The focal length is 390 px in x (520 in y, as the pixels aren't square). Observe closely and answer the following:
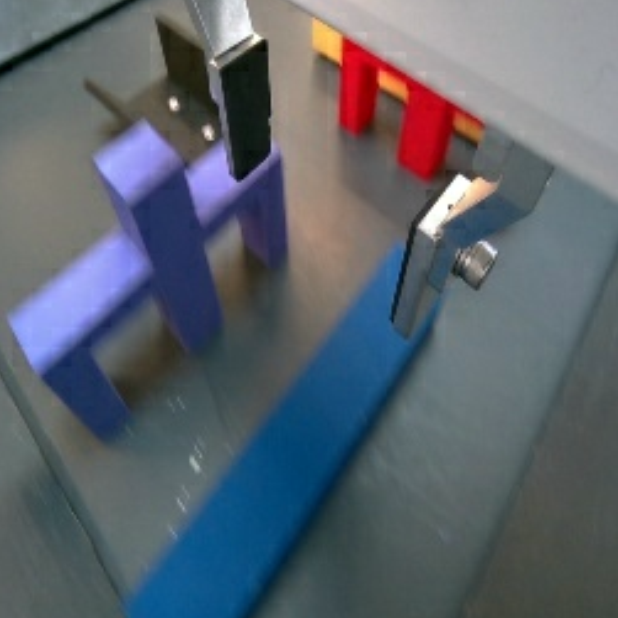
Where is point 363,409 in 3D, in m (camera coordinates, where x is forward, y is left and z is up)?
(0.190, -0.027, -0.037)

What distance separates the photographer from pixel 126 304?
190 mm

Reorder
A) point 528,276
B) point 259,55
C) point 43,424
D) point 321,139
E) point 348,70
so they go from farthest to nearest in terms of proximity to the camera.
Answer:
point 321,139 → point 348,70 → point 528,276 → point 43,424 → point 259,55

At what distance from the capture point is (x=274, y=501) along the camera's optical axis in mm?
172

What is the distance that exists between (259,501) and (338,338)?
0.244ft

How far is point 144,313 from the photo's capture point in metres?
0.261

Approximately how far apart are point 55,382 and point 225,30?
142mm

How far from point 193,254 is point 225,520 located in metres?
0.106

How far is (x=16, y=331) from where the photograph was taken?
17.6 cm

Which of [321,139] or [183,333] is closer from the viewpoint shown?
[183,333]

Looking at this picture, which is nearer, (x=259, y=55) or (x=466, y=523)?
(x=259, y=55)

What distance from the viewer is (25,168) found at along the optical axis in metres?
0.330

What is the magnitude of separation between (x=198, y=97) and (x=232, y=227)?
0.128 m

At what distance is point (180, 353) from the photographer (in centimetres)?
24.7

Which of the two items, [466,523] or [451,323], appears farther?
[451,323]

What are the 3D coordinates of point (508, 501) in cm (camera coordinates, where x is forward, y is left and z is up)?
(20.6, -10.7, -7.7)

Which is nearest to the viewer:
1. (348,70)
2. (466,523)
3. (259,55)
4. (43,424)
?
(259,55)

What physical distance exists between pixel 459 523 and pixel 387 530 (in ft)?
0.124

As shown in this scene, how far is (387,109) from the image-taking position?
358 mm

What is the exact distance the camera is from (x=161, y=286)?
0.203m

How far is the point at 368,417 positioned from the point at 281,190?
12.0 centimetres

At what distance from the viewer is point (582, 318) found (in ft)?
0.840

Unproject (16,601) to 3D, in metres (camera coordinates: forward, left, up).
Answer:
(0.171, 0.133, -0.100)
